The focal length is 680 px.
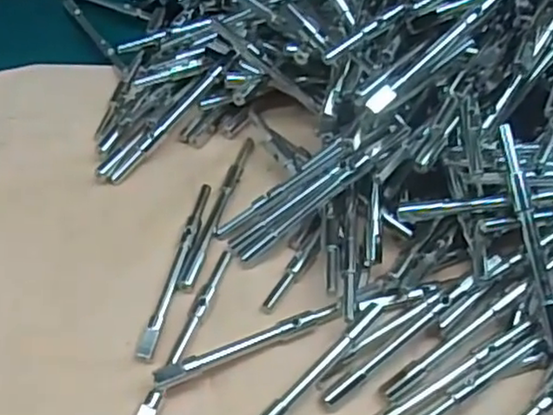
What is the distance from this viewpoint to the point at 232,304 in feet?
1.192

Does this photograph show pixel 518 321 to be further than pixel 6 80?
No

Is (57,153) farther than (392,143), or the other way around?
(57,153)

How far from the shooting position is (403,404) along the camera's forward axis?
32.2 cm

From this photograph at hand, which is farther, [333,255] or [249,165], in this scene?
[249,165]

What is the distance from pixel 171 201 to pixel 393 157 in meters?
0.131

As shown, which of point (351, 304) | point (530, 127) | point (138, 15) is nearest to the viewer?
point (351, 304)

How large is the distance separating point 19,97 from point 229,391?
0.769ft

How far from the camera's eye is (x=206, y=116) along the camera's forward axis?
441 millimetres

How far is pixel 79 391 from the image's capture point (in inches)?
12.90

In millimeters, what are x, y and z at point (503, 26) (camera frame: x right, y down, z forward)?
(123, -98, 382)

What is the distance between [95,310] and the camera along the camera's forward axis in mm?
354

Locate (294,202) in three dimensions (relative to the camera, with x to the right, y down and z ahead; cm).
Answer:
(1.0, -0.3, 38.1)

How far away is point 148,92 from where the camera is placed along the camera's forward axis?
1.463ft

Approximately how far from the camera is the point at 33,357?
1.105 feet

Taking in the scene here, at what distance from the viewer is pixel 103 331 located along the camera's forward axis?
1.140ft

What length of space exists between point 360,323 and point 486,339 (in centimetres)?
6.2

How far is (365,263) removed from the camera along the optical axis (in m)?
0.370

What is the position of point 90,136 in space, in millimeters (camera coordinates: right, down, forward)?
(-119, -46, 426)

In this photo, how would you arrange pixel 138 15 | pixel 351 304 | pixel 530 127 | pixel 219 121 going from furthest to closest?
pixel 138 15
pixel 219 121
pixel 530 127
pixel 351 304

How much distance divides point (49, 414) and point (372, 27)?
0.261 m

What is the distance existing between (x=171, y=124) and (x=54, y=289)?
0.125m

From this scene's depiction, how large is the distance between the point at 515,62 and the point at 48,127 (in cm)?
27.7
